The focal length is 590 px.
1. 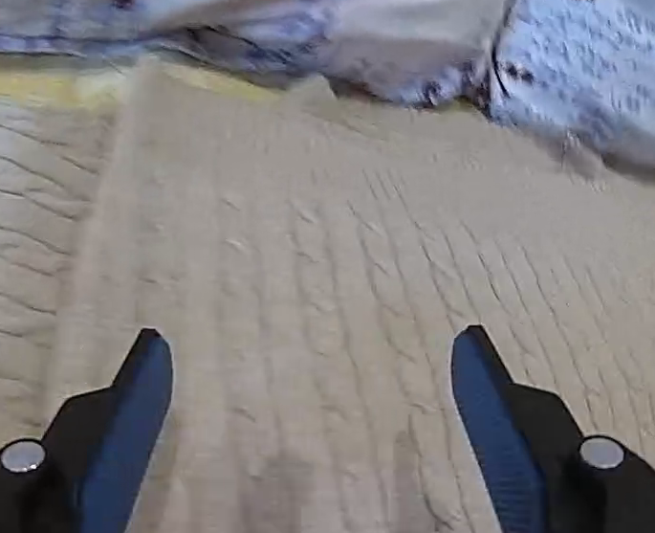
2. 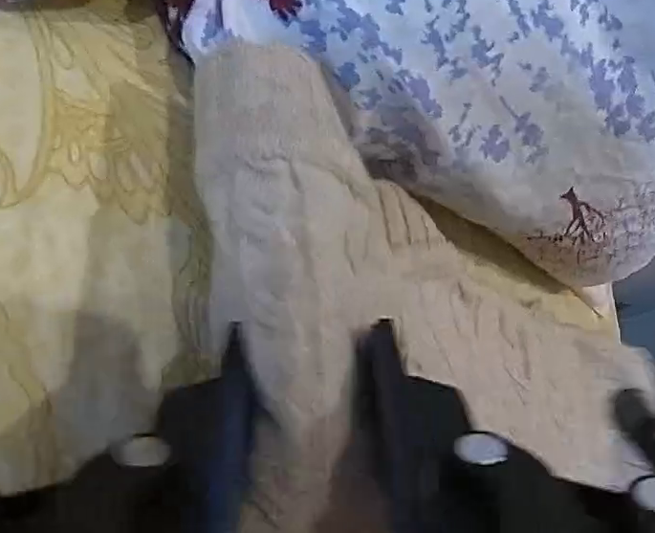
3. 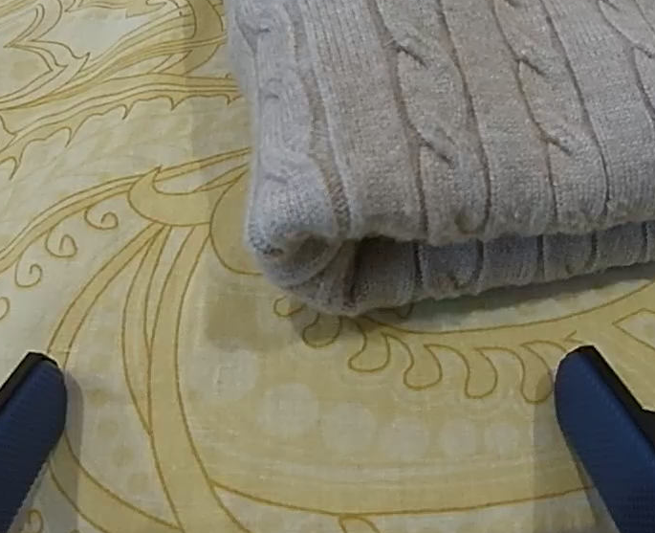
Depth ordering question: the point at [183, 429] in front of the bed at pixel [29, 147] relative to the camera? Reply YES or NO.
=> YES
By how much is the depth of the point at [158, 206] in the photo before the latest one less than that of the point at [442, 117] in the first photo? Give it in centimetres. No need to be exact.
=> 20
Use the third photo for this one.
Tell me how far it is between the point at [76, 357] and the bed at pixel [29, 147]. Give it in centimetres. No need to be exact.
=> 7
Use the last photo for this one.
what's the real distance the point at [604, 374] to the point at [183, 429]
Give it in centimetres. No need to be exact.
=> 8
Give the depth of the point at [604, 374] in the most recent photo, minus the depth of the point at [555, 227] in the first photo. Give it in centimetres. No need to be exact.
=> -21
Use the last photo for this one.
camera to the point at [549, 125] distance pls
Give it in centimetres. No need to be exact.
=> 10
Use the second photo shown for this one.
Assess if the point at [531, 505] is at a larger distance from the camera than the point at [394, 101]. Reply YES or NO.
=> NO
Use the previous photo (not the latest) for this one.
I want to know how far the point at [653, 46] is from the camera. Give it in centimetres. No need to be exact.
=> 16
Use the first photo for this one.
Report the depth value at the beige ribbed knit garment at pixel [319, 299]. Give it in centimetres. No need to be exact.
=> 21
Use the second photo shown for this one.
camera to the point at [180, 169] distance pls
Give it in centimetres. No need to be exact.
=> 15
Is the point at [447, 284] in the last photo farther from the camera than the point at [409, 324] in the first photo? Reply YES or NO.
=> NO
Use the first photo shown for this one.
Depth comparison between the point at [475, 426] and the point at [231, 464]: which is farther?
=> point at [231, 464]
